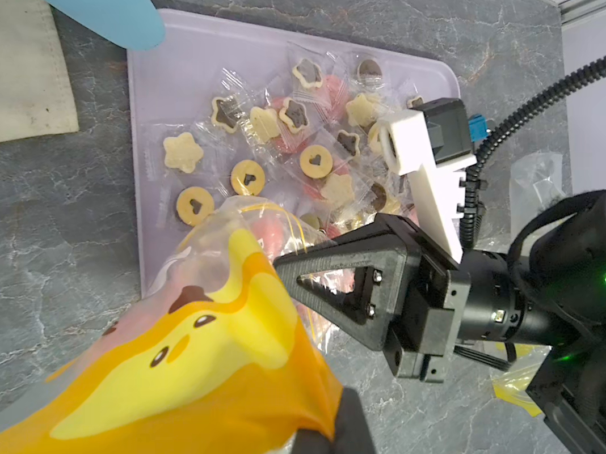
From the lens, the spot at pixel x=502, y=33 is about 53.5 centimeters away.
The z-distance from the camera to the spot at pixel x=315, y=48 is 36.6 centimeters.
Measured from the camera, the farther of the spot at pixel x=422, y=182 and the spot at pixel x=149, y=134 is the spot at pixel x=149, y=134.
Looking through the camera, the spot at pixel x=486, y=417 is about 51.4 centimeters away.
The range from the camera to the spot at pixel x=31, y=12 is 26.4 centimeters.
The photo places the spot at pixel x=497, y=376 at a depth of 52.2 centimeters.
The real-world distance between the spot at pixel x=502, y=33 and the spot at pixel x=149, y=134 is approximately 51.8 centimeters.
